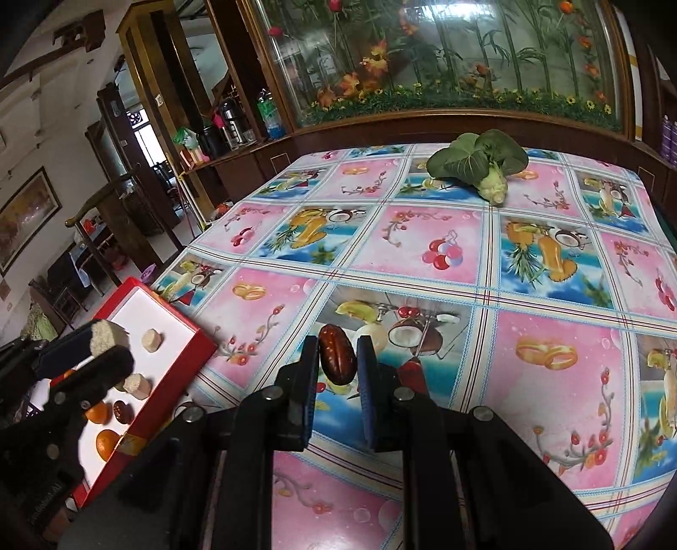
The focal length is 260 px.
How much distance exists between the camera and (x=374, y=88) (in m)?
0.991

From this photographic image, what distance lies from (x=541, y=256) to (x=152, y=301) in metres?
0.484

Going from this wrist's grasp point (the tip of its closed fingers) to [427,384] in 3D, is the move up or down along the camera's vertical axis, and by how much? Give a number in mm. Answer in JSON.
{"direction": "down", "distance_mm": 33}

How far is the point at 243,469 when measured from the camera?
0.155 ft

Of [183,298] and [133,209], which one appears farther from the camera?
[133,209]

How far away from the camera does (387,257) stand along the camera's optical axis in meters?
0.258

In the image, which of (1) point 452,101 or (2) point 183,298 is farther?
(1) point 452,101

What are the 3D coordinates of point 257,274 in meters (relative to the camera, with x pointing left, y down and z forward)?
(0.092, -0.005, 0.302)

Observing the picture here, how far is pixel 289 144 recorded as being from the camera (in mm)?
1335

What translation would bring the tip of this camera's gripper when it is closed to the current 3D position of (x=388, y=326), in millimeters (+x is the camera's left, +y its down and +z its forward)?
(-40, 1, 69)

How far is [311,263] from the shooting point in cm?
28.5

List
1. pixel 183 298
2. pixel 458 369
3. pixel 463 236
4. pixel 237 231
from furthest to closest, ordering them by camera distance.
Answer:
pixel 237 231, pixel 183 298, pixel 463 236, pixel 458 369

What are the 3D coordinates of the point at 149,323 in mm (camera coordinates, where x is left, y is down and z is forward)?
(247, 58, 277)

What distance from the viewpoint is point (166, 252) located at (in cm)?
259.7

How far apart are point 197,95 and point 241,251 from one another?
2.158 metres

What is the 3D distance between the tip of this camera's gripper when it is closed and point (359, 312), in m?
0.091

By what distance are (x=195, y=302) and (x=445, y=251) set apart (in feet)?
0.983

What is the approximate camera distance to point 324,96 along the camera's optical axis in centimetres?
113.1

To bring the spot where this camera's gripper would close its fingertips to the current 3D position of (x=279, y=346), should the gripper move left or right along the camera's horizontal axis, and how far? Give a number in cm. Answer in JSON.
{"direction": "left", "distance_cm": 4.9}

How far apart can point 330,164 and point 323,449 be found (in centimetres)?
50.3

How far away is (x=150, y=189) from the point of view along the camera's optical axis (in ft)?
9.227

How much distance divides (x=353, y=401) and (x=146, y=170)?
3.977m

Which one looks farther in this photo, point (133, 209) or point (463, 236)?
point (133, 209)

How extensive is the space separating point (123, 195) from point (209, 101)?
9.713 feet

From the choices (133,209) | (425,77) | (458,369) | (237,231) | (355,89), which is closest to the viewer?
(458,369)

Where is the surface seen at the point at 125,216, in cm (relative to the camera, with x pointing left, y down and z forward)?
(97.2, -28.9, 89.0)

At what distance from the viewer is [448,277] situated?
0.707ft
